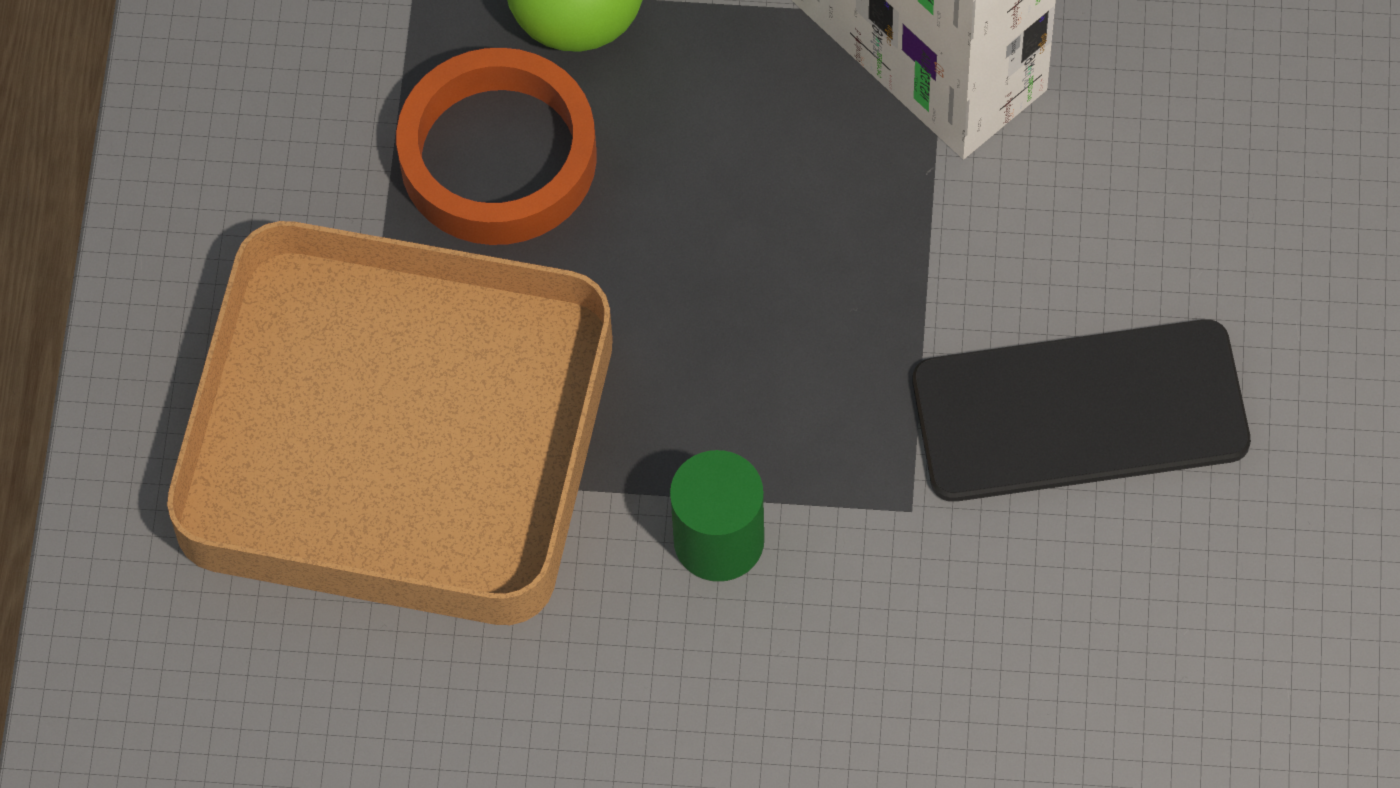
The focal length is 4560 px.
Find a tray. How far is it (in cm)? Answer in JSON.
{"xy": [392, 422], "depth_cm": 218.2}
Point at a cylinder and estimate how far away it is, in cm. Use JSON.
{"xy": [717, 515], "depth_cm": 210.0}
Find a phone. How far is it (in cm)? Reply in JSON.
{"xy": [1080, 410], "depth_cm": 217.0}
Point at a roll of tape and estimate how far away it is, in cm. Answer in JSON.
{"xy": [484, 78], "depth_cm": 224.9}
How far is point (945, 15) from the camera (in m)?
2.136
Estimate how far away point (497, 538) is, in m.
2.154
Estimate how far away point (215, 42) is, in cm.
227.7
